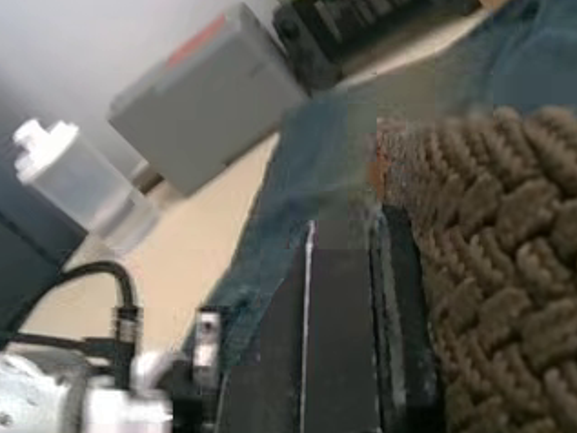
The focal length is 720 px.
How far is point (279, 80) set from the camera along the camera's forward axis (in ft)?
2.57

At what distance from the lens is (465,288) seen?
0.201 feet

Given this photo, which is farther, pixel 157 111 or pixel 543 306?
pixel 157 111

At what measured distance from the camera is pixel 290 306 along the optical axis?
0.07m

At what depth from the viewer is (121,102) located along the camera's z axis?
2.648 ft

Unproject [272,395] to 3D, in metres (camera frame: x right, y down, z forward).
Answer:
(-0.001, 0.016, 0.065)

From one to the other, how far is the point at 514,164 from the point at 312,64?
2.380 feet

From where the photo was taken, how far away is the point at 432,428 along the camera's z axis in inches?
2.37

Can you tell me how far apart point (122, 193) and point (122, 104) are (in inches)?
3.99

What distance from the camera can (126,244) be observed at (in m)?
0.85

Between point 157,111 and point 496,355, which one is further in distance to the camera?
point 157,111

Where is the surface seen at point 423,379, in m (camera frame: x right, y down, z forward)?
(0.012, 0.014, 0.061)

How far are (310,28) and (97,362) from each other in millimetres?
513

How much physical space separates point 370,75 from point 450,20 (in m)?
0.10

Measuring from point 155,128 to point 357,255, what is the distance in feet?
2.48

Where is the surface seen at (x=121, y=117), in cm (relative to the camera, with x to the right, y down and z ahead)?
(-18.0, -10.7, 80.2)

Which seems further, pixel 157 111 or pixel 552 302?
pixel 157 111

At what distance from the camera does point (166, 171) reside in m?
0.83

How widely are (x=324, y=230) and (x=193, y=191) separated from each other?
0.78 metres

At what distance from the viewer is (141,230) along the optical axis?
2.774 ft

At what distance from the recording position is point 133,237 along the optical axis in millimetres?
845
